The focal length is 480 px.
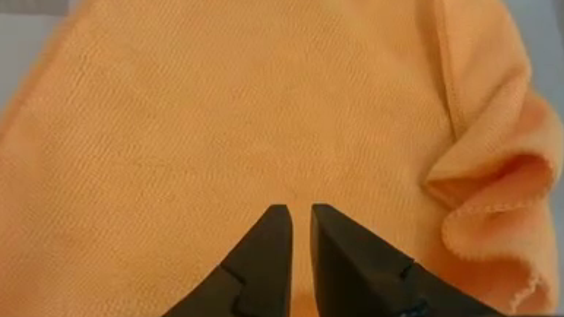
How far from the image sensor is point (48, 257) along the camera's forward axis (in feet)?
0.575

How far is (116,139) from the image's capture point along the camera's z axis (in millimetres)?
193

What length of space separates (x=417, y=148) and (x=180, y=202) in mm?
115

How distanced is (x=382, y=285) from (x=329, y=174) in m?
0.147

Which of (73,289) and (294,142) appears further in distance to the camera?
(294,142)

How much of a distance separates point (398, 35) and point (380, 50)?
14mm

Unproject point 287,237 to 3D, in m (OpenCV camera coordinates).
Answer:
(0.001, 0.014, 0.088)

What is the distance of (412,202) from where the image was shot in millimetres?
225

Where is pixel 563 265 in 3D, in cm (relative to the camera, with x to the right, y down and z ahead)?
(13.7, 5.2, 24.2)

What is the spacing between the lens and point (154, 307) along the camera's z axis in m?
0.182

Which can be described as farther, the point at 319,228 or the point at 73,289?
the point at 73,289

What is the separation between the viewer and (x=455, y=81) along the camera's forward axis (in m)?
0.236

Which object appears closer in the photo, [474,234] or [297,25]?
[474,234]

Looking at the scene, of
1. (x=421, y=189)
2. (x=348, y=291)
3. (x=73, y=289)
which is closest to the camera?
(x=348, y=291)

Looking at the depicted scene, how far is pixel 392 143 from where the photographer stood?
0.752ft

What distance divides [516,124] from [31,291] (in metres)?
0.208

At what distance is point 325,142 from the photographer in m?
0.219

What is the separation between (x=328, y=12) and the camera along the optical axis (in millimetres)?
236

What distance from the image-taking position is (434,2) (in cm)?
24.9

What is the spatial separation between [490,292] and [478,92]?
0.095 meters

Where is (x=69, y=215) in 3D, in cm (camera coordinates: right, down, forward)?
(-8.3, 2.2, 18.1)

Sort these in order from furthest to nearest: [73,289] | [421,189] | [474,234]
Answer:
[421,189], [474,234], [73,289]

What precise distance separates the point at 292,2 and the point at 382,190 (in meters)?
0.101
